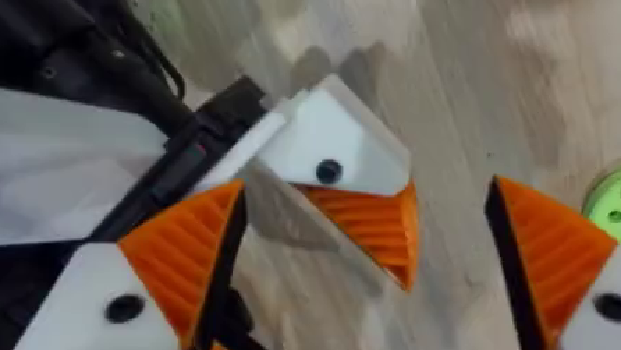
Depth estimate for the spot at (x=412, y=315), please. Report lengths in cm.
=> approximately 42.9 cm
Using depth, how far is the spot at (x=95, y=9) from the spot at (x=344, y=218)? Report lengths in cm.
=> approximately 25.9 cm
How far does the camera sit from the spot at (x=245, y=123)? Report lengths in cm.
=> approximately 20.6 cm
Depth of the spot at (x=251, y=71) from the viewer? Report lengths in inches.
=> approximately 15.0 in
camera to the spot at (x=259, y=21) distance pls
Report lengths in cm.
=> approximately 36.7 cm
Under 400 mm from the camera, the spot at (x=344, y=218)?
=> yes
